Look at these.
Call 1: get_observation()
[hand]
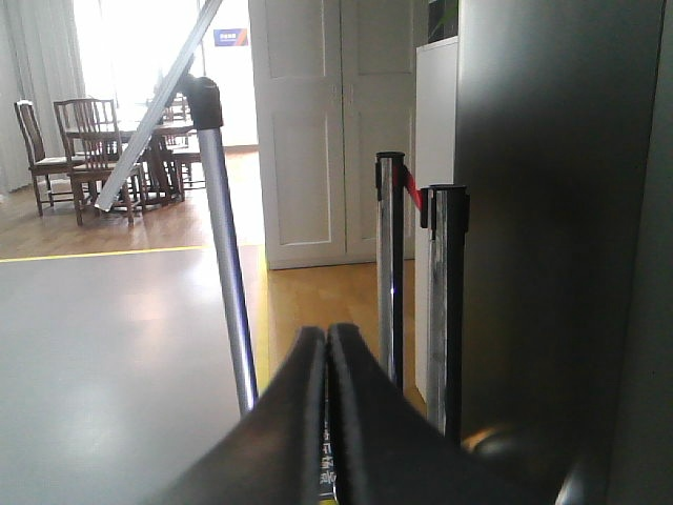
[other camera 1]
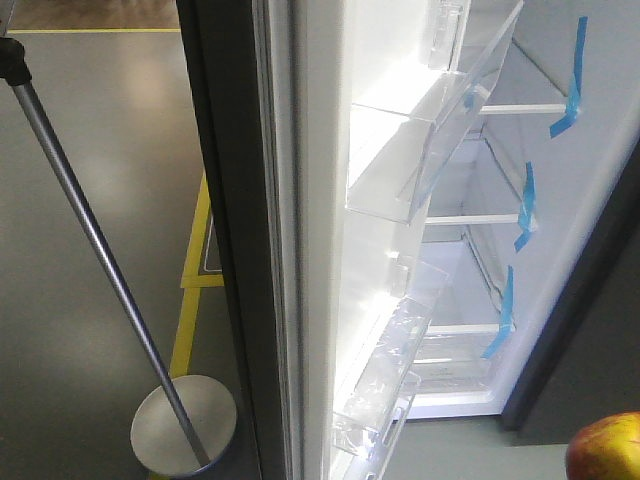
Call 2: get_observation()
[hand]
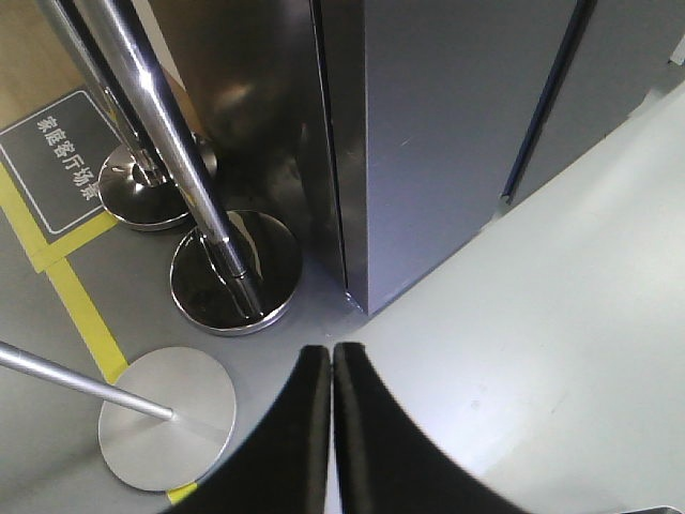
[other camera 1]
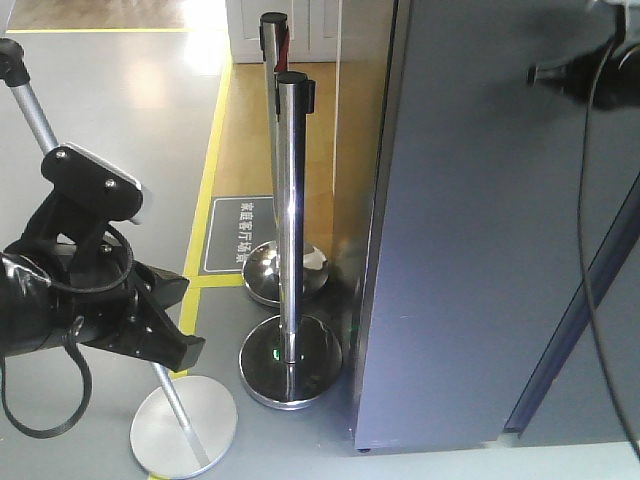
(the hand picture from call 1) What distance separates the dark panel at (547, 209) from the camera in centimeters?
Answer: 79 cm
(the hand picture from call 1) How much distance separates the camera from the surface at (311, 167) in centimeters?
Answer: 266 cm
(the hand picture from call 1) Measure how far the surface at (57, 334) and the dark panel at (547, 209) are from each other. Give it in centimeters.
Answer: 223 cm
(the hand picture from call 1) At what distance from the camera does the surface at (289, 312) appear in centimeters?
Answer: 224 cm
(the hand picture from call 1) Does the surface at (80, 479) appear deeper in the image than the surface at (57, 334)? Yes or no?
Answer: no
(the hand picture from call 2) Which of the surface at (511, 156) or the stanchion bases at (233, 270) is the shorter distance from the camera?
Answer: the surface at (511, 156)
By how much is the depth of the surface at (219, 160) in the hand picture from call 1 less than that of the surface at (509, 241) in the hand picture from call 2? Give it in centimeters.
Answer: 67 cm
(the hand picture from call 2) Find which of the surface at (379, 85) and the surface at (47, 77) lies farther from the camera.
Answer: the surface at (47, 77)
